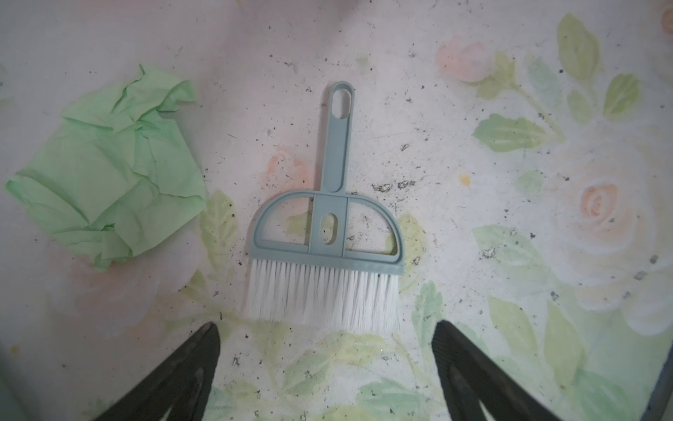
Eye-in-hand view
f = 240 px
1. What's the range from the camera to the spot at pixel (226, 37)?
0.190 m or so.
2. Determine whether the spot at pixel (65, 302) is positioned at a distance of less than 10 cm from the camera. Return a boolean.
False
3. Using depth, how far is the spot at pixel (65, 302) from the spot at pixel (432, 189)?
They're about 0.280 m apart.
